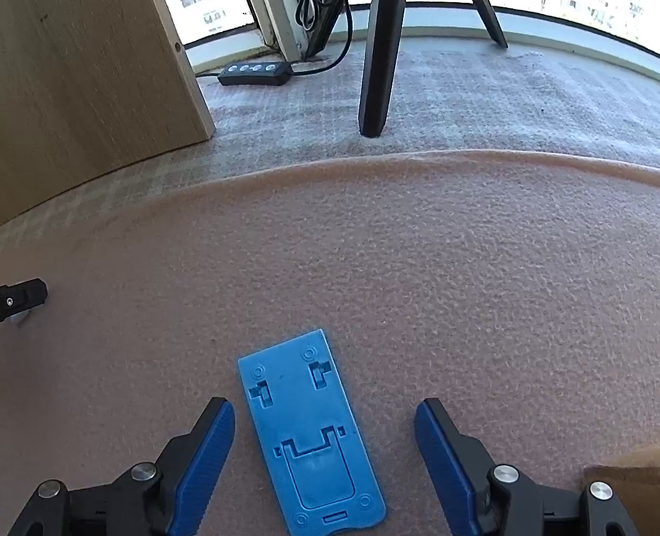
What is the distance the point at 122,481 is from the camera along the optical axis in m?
0.059

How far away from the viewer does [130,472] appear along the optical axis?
0.063m

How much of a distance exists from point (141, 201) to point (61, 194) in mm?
136

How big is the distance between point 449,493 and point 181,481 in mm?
67

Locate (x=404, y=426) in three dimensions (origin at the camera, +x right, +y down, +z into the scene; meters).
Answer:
(0.027, 0.056, 0.113)

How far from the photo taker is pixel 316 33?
236 millimetres

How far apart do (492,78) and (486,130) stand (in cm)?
7.5

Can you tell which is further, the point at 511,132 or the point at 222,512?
the point at 511,132

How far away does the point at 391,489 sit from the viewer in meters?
0.102

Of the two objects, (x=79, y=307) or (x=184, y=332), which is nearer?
(x=184, y=332)

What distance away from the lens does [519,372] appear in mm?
114

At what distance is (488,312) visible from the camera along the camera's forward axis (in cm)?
12.9

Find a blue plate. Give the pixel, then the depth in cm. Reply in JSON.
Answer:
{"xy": [313, 439], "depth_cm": 11.1}

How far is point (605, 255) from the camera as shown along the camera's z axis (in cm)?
13.0

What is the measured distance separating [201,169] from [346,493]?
200 millimetres

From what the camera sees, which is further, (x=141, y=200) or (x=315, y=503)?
(x=141, y=200)

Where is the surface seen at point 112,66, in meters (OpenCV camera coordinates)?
(-0.142, -0.141, 0.169)

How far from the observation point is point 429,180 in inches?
6.58
